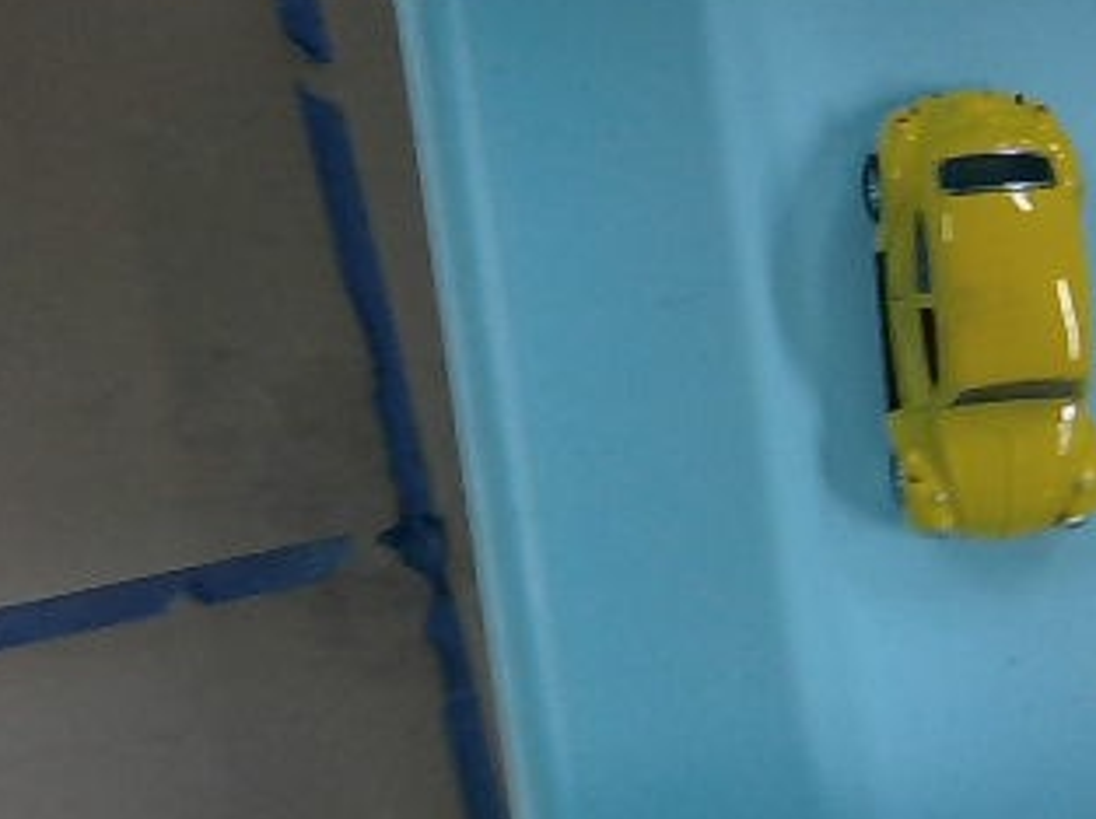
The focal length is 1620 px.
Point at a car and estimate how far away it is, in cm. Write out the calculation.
Pixel: (971, 183)
Endpoints: (963, 91), (1002, 537)
Span in pixels = √((1002 - 963)² + (537 - 91)²) = 448 px
True span ≈ 10.4 cm
Distance = focal length · true span / span in pixels = 1620 · 10.4 / 448 = 37.6 cm
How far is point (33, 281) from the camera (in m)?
0.39
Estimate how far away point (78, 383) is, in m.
0.40
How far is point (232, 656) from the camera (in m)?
0.40
